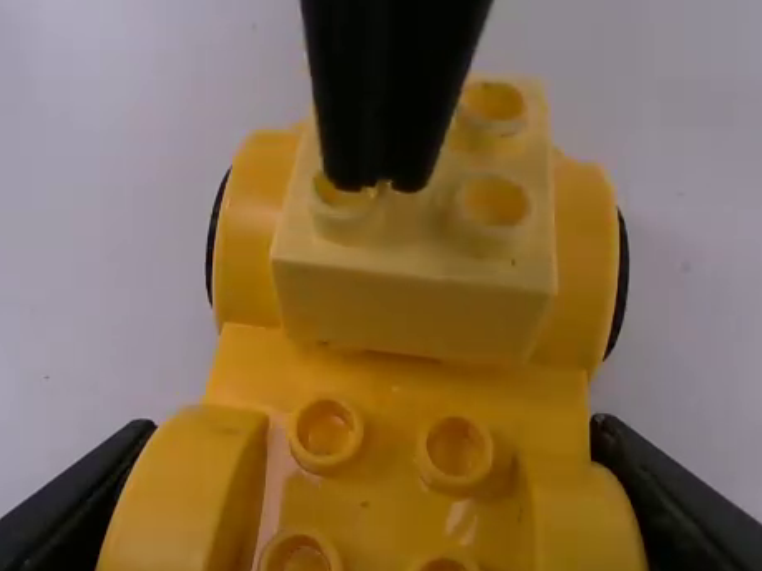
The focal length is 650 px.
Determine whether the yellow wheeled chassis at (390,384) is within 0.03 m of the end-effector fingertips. yes
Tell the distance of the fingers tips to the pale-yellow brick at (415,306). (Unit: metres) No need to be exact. ~0.03 m
